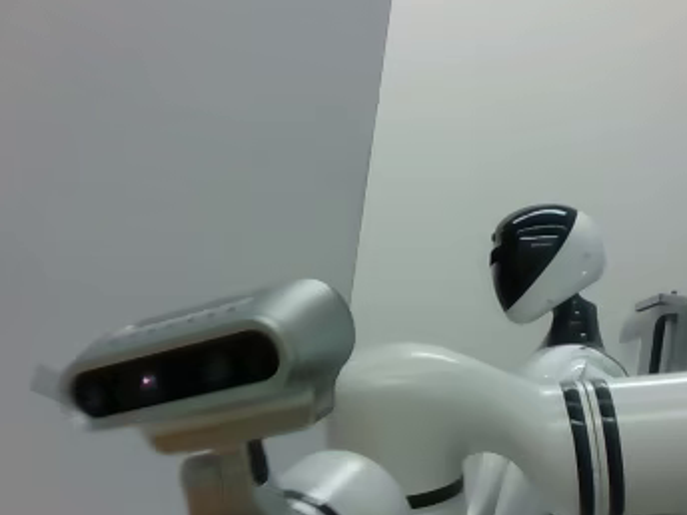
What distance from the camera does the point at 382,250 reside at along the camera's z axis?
8.653 feet

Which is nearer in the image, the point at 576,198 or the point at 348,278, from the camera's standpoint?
the point at 348,278

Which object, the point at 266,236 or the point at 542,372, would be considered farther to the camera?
the point at 542,372

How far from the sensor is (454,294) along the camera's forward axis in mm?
2629

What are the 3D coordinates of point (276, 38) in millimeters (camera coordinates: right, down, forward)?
(-49, -158, 890)

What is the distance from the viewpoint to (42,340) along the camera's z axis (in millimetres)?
865

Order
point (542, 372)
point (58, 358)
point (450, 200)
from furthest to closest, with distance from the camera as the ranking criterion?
point (450, 200) → point (542, 372) → point (58, 358)

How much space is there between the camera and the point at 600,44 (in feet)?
8.782

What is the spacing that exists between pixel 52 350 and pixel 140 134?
17.0 cm

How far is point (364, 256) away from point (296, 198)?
5.786ft

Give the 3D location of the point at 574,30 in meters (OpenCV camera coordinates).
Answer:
(0.483, -0.477, 2.679)

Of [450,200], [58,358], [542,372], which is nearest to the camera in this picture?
[58,358]

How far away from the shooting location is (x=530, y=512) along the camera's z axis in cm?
193.8

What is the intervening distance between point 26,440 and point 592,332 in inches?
55.44

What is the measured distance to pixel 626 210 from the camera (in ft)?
8.682

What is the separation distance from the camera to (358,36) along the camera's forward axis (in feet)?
2.919

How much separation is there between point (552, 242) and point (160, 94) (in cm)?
132.8

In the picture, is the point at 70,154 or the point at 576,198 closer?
the point at 70,154

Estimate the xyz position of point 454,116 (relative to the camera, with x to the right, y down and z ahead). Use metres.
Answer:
(0.234, -0.299, 2.653)

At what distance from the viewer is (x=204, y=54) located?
2.918 ft

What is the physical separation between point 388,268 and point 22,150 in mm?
1787

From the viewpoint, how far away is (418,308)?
8.622 feet

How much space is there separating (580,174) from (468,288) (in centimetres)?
33.4
